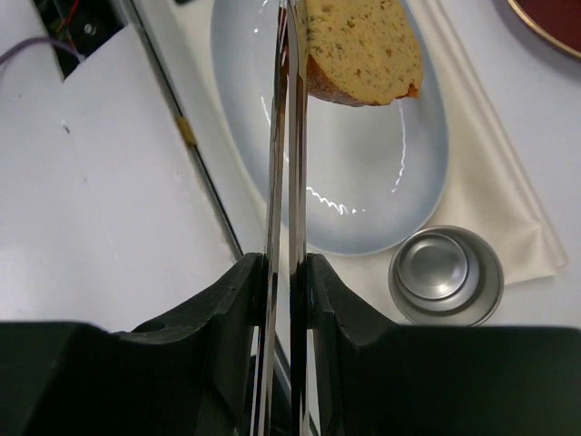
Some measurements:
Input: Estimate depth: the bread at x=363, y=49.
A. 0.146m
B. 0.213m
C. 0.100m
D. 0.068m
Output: B. 0.213m
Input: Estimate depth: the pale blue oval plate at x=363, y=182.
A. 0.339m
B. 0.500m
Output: A. 0.339m
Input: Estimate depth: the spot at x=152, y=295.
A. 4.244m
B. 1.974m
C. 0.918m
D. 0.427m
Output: D. 0.427m
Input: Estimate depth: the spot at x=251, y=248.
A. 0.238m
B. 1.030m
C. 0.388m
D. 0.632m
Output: C. 0.388m
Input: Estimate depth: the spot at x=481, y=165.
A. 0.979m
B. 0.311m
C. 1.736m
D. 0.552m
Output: B. 0.311m
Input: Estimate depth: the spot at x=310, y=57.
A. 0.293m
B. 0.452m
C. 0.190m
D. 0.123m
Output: C. 0.190m
